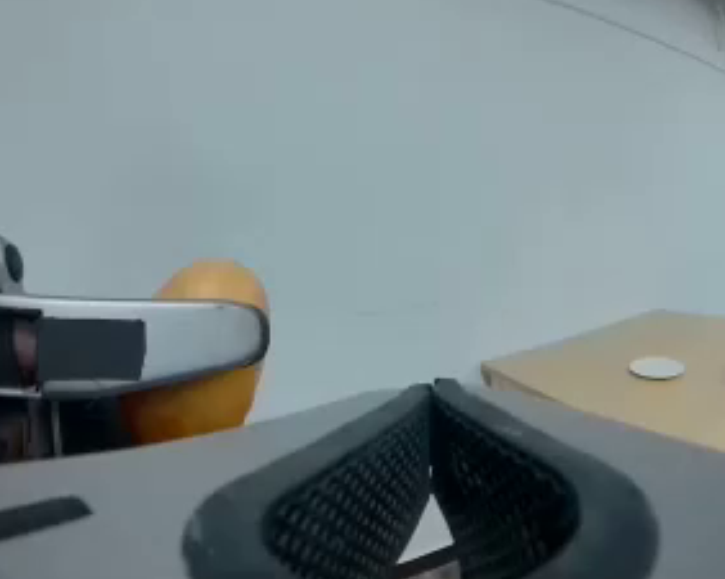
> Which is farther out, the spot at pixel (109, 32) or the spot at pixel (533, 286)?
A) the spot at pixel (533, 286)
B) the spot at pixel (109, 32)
A
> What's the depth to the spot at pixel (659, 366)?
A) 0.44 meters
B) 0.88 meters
B
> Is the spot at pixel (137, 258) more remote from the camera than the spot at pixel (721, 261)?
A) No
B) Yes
A
